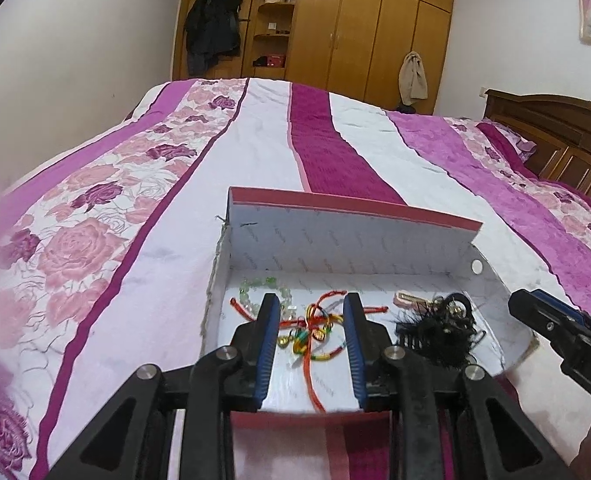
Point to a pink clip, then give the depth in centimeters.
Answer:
(404, 298), 23.9 centimeters

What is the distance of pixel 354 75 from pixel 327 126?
1.70 meters

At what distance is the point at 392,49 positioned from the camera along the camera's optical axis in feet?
6.37

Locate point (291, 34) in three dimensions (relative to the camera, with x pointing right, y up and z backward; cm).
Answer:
(-5.9, 186.2, -188.8)

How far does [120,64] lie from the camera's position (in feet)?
4.84

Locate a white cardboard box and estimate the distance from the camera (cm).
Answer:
[356, 243], 25.3 cm

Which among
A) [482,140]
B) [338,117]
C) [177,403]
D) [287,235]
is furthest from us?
[482,140]

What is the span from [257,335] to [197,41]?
318.7 cm

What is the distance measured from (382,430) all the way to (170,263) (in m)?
0.23

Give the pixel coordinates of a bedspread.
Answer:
(139,203)

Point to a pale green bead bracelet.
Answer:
(250, 292)

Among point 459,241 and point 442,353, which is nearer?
point 442,353

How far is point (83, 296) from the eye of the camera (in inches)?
7.37

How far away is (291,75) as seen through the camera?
2.13 meters

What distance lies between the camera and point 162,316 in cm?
19.3

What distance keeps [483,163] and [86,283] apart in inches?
52.31

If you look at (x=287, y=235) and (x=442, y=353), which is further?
(x=287, y=235)

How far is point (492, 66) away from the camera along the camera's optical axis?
4.380ft

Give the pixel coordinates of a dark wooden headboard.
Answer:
[574,143]

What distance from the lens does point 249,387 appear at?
6.8cm

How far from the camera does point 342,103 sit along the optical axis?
1073 millimetres

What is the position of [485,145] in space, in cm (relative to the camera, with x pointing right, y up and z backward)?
(100.0, 49.9, -108.2)
